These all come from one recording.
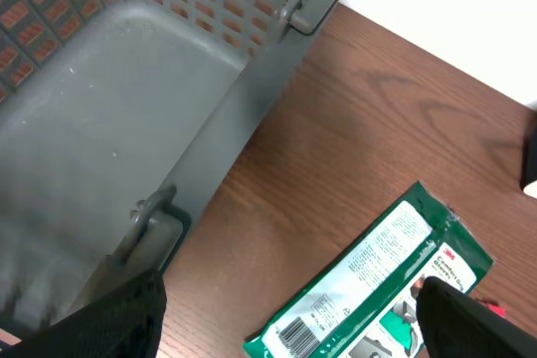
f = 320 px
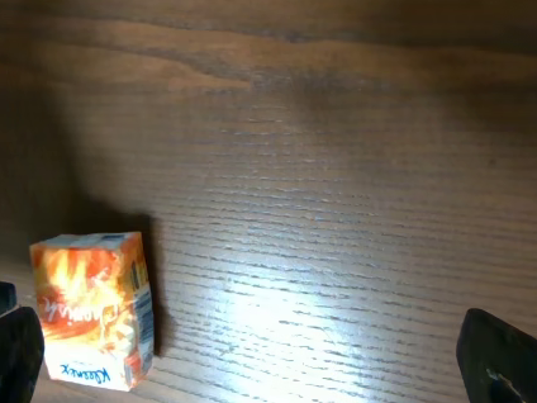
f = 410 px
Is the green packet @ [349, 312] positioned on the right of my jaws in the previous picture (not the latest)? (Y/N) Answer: Y
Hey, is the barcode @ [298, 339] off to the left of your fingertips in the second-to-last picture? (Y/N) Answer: N
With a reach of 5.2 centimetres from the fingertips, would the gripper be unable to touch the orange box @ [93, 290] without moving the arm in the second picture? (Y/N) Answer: Y
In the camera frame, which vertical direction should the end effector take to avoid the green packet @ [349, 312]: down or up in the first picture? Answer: up
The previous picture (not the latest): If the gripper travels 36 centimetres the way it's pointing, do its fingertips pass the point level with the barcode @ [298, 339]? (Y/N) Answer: Y
